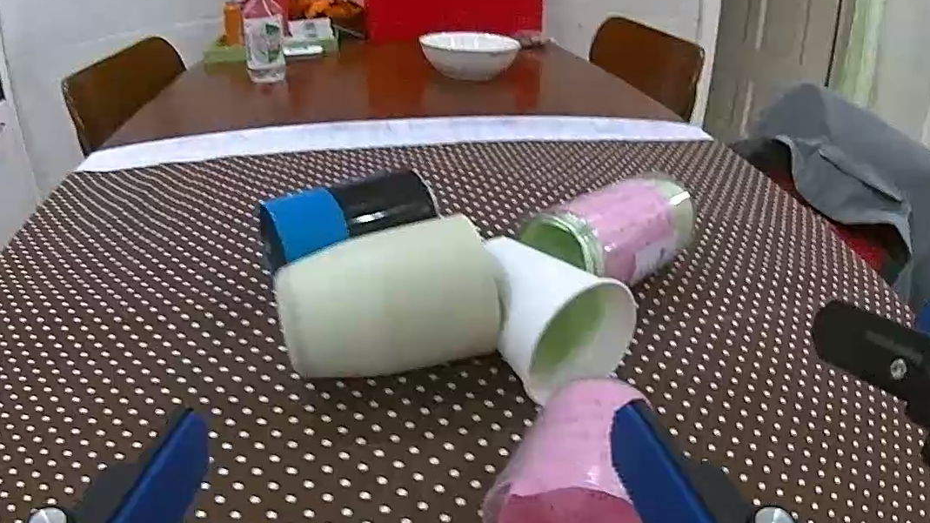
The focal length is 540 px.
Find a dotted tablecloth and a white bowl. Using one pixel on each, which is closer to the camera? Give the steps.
Dotted tablecloth: pixel (317, 508), depth ~ 22.3 cm
White bowl: pixel (471, 54), depth ~ 79.3 cm
Compare the depths: 22.3 < 79.3
Closer to the camera: dotted tablecloth
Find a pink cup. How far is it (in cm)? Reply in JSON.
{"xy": [565, 491], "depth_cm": 18.0}
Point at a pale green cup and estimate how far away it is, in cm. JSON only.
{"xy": [391, 299], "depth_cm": 25.7}
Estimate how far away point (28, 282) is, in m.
0.36
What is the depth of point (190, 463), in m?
0.10
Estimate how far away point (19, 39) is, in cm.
114.9
